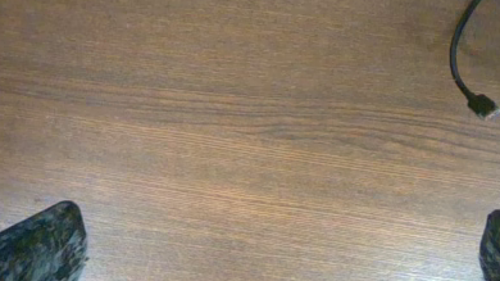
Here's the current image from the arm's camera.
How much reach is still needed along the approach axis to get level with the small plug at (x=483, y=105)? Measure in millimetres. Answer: In the gripper's forward direction, the gap from the tips to the small plug at (x=483, y=105) measures 265 millimetres.
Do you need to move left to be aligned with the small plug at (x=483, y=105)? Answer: No
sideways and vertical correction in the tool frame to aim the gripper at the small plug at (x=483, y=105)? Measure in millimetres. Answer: To line the gripper up with the small plug at (x=483, y=105) in its own frame, it should move 177 millimetres to the right and 117 millimetres down.
